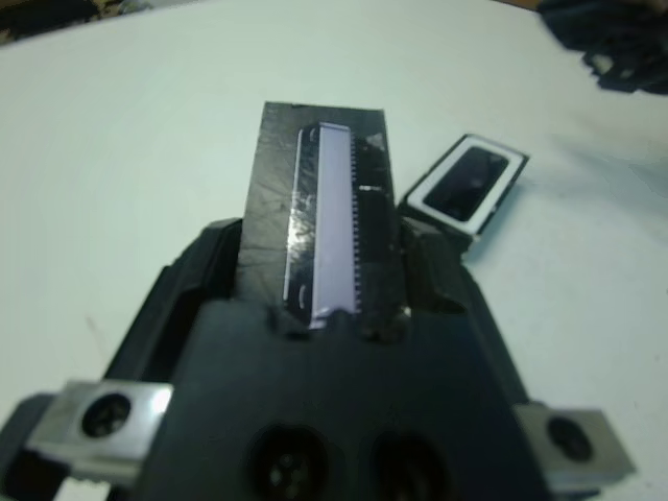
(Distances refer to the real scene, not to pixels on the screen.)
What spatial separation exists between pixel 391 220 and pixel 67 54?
1.513 ft

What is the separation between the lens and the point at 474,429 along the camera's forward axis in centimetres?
4.3

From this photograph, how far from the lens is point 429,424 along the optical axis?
4.3 cm

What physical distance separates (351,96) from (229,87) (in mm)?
123

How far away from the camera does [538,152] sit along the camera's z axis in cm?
25.7

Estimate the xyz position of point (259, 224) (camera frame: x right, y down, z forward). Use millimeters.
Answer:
(-18, -8, 97)

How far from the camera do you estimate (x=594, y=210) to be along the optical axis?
0.213m

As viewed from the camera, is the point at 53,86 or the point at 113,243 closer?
the point at 113,243

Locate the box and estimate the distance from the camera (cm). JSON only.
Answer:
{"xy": [467, 185], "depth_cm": 19.2}

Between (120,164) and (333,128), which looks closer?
(333,128)

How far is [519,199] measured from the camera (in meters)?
0.216

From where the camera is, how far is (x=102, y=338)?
0.142m

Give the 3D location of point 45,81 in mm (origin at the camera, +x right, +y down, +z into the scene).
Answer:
(-276, -174, 306)

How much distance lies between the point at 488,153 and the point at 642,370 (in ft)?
0.489

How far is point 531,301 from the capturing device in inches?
6.44

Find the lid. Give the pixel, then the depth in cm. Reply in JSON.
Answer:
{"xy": [321, 214], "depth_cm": 9.8}

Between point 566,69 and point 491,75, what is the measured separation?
0.129 meters

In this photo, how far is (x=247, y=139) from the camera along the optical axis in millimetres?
251

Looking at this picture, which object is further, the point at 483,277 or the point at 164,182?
the point at 164,182
